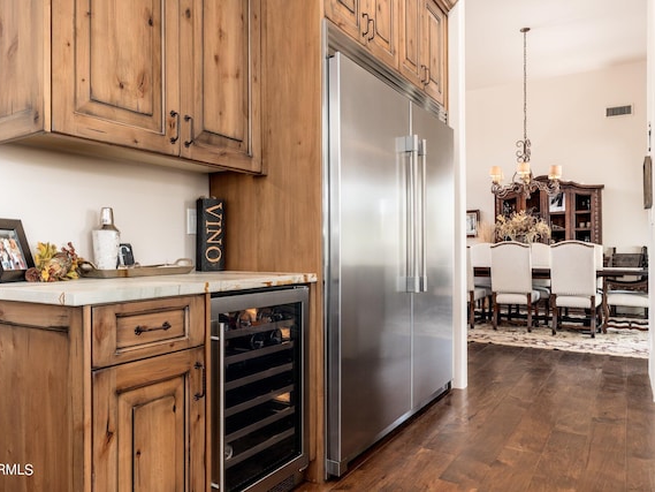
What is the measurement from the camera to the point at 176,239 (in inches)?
91.1

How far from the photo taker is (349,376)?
222 cm

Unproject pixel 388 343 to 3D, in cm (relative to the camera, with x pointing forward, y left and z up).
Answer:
(253, -30, -49)

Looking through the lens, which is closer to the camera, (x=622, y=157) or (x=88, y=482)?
(x=88, y=482)

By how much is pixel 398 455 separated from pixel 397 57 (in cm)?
212

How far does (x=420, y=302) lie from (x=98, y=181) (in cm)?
180

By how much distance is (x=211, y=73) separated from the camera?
6.65 ft

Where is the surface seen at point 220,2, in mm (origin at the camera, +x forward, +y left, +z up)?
(2059, 439, 994)

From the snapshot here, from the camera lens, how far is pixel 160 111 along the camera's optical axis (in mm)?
1829

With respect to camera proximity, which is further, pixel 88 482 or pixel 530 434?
pixel 530 434

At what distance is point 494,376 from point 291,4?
304 centimetres

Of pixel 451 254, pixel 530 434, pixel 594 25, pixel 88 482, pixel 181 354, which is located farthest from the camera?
pixel 594 25

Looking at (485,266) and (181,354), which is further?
(485,266)

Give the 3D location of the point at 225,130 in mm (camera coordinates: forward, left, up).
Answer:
(2093, 426, 479)

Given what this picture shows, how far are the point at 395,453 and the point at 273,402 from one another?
81 cm

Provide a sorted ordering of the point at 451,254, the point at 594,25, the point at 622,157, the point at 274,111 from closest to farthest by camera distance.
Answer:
1. the point at 274,111
2. the point at 451,254
3. the point at 594,25
4. the point at 622,157

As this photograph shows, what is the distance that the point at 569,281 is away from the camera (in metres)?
5.58

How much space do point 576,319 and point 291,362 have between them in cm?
546

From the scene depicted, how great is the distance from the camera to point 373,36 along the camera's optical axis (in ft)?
8.52

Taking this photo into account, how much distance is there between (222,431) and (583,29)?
6.36 metres

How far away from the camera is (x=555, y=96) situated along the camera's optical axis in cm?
794

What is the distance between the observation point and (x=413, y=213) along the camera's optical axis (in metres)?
2.79

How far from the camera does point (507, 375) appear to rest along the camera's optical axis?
3.95 metres
